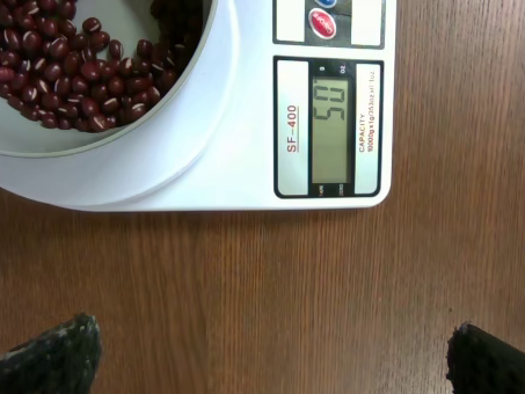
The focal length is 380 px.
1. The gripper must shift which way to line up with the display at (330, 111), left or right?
right
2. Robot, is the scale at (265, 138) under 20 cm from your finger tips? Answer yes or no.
yes
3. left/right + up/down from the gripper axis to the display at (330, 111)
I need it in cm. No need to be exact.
right by 3 cm, up by 3 cm
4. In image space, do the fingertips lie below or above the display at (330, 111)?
below
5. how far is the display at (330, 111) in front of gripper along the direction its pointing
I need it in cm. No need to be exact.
12 cm
